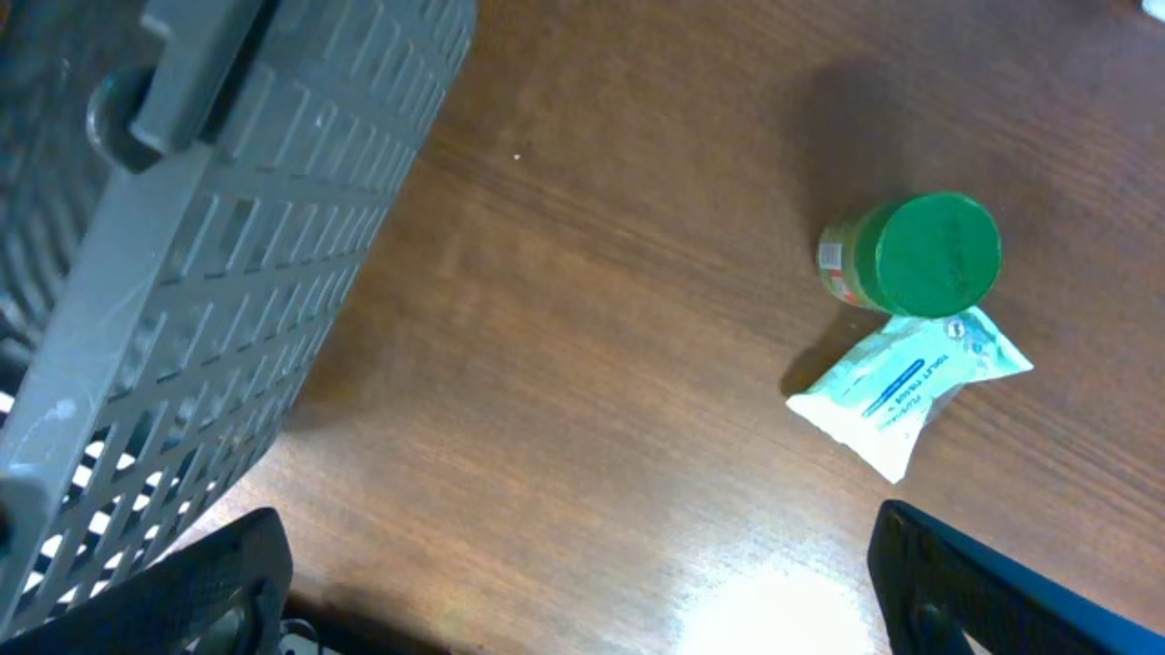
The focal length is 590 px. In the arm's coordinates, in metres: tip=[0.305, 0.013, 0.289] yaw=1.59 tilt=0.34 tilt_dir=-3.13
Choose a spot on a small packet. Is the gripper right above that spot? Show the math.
Small packet: pixel (903, 372)
Spot straight below the gripper: (583, 329)
Error right in the image: about 0.195 m
Error up in the image: about -0.020 m
Image right, in the arm's axes = (cos(yaw), sin(yaw)) = (cos(1.59), sin(1.59)) = (-0.019, 1.000)
Image up, in the arm's axes = (-sin(yaw), cos(yaw)) = (-1.000, -0.019)
Move = error right * image right + error up * image up = 0.195 * (-0.019, 1.000) + (-0.020) * (-1.000, -0.019) = (0.016, 0.195) m
Goal = tip + move = (0.305, 0.013) + (0.016, 0.195) = (0.321, 0.208) m
Length of the move = sqrt(0.016^2 + 0.195^2) = 0.196 m
Lined up (within 0.02 m)? 0.196 >= 0.02, so no
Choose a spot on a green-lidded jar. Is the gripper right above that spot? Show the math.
Green-lidded jar: pixel (907, 257)
Spot straight below the gripper: (583, 329)
Error right in the image: about 0.168 m
Error up in the image: about 0.049 m
Image right, in the arm's axes = (cos(yaw), sin(yaw)) = (cos(1.59), sin(1.59)) = (-0.019, 1.000)
Image up, in the arm's axes = (-sin(yaw), cos(yaw)) = (-1.000, -0.019)
Move = error right * image right + error up * image up = 0.168 * (-0.019, 1.000) + 0.049 * (-1.000, -0.019) = (-0.052, 0.167) m
Goal = tip + move = (0.305, 0.013) + (-0.052, 0.167) = (0.253, 0.180) m
Length of the move = sqrt((-0.052)^2 + 0.167^2) = 0.175 m
Lined up (within 0.02 m)? 0.175 >= 0.02, so no
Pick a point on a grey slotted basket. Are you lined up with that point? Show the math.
Grey slotted basket: pixel (232, 233)
Spot straight below the gripper: (583, 329)
Error right in the image: about -0.109 m
Error up in the image: about 0.052 m
Image right, in the arm's axes = (cos(yaw), sin(yaw)) = (cos(1.59), sin(1.59)) = (-0.019, 1.000)
Image up, in the arm's axes = (-sin(yaw), cos(yaw)) = (-1.000, -0.019)
Move = error right * image right + error up * image up = -0.109 * (-0.019, 1.000) + 0.052 * (-1.000, -0.019) = (-0.050, -0.110) m
Goal = tip + move = (0.305, 0.013) + (-0.050, -0.110) = (0.255, -0.097) m
Length of the move = sqrt((-0.050)^2 + (-0.110)^2) = 0.121 m
Lined up (within 0.02 m)? 0.121 >= 0.02, so no
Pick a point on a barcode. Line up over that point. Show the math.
Barcode: pixel (830, 248)
Spot straight below the gripper: (583, 329)
Error right in the image: about 0.150 m
Error up in the image: about 0.054 m
Image right, in the arm's axes = (cos(yaw), sin(yaw)) = (cos(1.59), sin(1.59)) = (-0.019, 1.000)
Image up, in the arm's axes = (-sin(yaw), cos(yaw)) = (-1.000, -0.019)
Move = error right * image right + error up * image up = 0.150 * (-0.019, 1.000) + 0.054 * (-1.000, -0.019) = (-0.057, 0.149) m
Goal = tip + move = (0.305, 0.013) + (-0.057, 0.149) = (0.248, 0.162) m
Length of the move = sqrt((-0.057)^2 + 0.149^2) = 0.160 m
Lined up already (within 0.02 m)? 0.160 >= 0.02, so no
